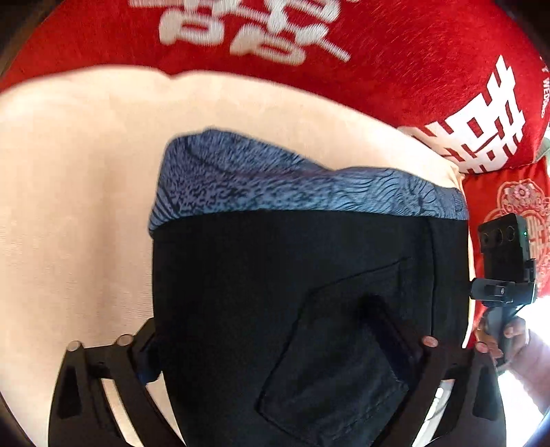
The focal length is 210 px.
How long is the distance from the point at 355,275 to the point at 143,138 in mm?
177

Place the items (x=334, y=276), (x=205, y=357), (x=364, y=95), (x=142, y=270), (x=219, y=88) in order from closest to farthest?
1. (x=205, y=357)
2. (x=334, y=276)
3. (x=142, y=270)
4. (x=219, y=88)
5. (x=364, y=95)

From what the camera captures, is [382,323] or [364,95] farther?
[364,95]

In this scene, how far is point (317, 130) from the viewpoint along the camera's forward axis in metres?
0.186

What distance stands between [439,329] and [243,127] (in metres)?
0.232

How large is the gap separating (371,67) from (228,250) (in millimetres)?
212

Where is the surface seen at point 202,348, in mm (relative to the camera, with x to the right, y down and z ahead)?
(-25, 39, 62)

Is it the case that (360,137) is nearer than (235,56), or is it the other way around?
(235,56)

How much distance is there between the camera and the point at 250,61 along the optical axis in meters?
0.143

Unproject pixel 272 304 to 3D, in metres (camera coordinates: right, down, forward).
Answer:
(-0.001, 0.026, 0.074)

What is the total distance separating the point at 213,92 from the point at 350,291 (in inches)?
7.37

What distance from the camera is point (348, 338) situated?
0.281 ft

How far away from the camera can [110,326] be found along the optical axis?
0.104m

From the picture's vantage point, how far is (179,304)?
0.064 m

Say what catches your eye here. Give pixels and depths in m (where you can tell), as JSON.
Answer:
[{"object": "folded pants", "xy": [309, 292], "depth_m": 0.082}, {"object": "cream-coloured woven cushion", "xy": [69, 206]}, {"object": "blue patterned cuff", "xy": [275, 192]}]

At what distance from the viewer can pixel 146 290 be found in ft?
0.401

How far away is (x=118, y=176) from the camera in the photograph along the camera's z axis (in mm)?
123

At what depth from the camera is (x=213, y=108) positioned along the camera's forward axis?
15.4 centimetres
